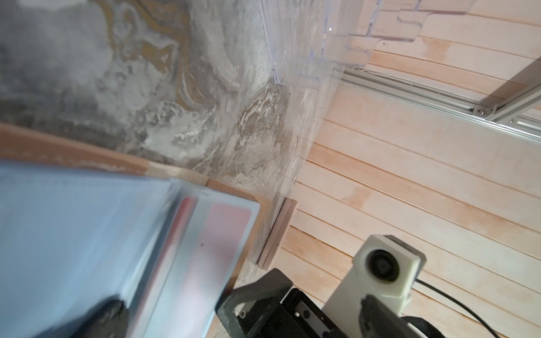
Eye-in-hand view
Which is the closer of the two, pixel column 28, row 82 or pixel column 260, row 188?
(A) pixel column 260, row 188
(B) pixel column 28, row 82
B
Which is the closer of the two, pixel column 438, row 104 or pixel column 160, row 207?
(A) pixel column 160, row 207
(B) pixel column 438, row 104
A
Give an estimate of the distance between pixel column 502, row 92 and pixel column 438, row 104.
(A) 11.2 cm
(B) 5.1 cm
A
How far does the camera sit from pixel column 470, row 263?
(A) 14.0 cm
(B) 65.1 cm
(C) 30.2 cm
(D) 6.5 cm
B
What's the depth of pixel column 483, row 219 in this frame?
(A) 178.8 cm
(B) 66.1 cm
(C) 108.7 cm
B
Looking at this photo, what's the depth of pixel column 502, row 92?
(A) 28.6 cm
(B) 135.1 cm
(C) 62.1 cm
C
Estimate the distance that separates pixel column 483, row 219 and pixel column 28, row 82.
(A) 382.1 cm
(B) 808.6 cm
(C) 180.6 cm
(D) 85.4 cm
D
